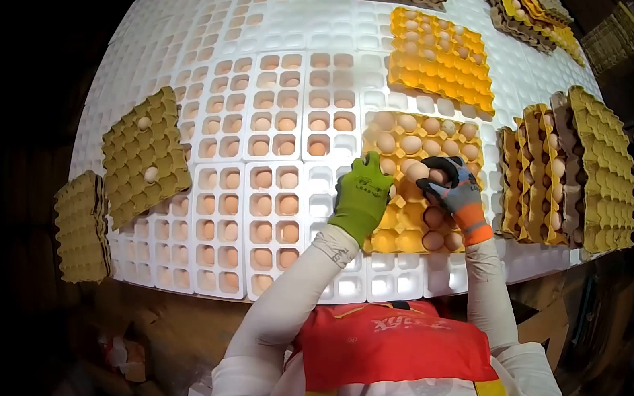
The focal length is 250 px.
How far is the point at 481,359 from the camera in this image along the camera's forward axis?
0.179m

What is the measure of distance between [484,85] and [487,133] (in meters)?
0.134

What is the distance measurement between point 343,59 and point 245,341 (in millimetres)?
613

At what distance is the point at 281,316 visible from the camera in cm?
28.5

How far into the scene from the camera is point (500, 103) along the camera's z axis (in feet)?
1.725

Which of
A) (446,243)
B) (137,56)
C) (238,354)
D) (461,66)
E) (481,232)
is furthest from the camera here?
(137,56)

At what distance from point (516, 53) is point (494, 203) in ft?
1.995

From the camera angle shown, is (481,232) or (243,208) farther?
(243,208)

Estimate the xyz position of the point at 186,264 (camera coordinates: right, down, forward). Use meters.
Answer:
(-0.305, 0.151, 0.499)

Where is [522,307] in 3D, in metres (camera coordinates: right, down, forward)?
(1.249, 0.661, 0.998)

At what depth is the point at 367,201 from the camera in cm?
36.2

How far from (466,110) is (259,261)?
634mm

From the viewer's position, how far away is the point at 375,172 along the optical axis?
383 millimetres

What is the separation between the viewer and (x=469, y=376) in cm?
16.4

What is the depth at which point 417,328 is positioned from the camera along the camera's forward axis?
24.3 centimetres

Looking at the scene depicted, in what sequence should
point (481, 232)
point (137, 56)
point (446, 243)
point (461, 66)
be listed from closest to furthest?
point (481, 232) → point (446, 243) → point (461, 66) → point (137, 56)

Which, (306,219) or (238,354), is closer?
(238,354)

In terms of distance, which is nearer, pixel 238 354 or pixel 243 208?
pixel 238 354

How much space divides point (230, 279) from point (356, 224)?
12.66 inches

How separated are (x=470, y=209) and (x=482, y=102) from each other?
0.361m

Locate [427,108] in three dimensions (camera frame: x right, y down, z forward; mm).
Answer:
(302, -251, 604)

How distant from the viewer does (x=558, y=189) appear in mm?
281

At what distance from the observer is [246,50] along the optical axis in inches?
21.90
